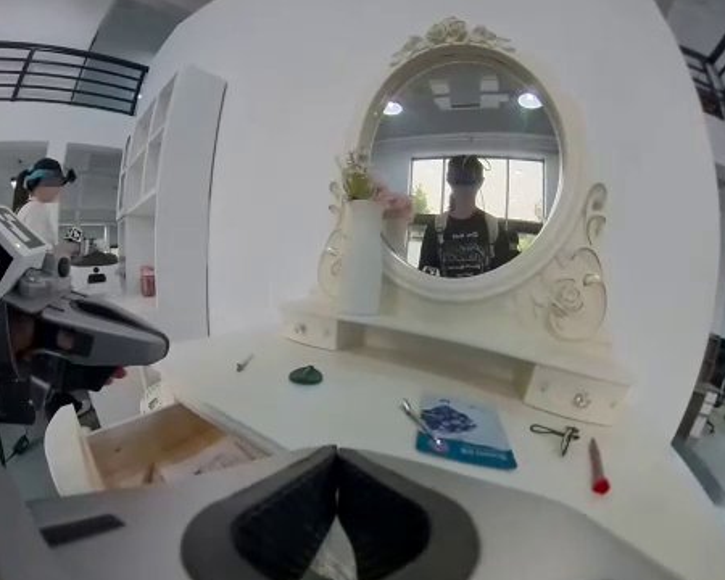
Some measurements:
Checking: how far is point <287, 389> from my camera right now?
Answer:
about 12.9 inches
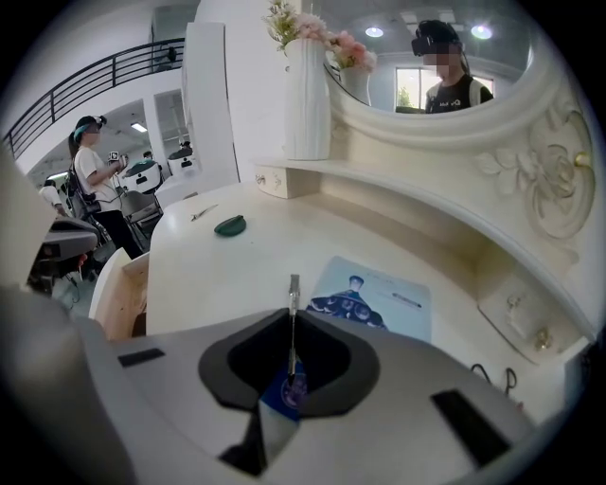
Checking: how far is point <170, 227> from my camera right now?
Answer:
about 9.9 inches
